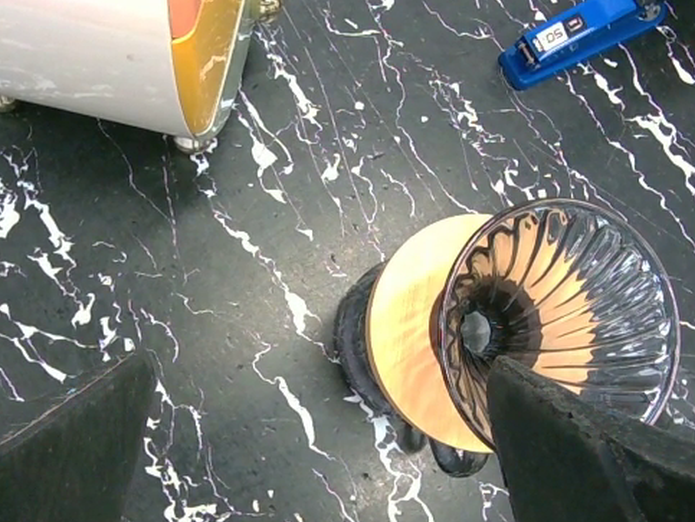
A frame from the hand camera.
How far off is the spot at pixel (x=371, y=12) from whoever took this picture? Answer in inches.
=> 17.0
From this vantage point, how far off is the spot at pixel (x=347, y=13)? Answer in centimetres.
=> 42.8
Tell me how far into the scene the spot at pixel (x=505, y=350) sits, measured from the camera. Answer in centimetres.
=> 29.5
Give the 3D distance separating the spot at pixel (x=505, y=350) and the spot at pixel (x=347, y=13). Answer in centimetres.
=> 27.8
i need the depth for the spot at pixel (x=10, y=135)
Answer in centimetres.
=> 36.4
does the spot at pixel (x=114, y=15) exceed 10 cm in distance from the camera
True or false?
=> true
